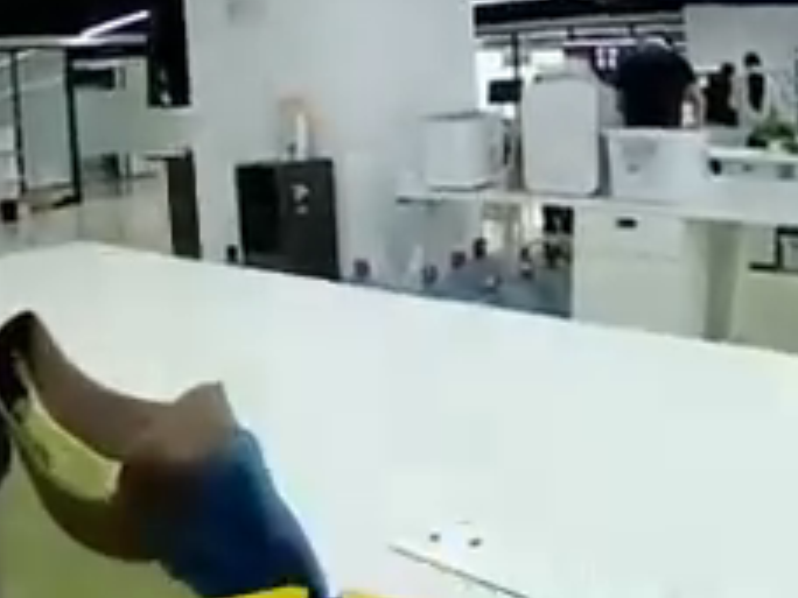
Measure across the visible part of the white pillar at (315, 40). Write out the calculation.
True size ≈ 139.3 cm
Edges: (186, 51), (475, 27)
Size in pixels = √((475 - 186)² + (51 - 27)²) = 290 px
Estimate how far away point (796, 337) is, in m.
3.00
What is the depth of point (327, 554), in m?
0.52
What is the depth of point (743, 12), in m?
5.39
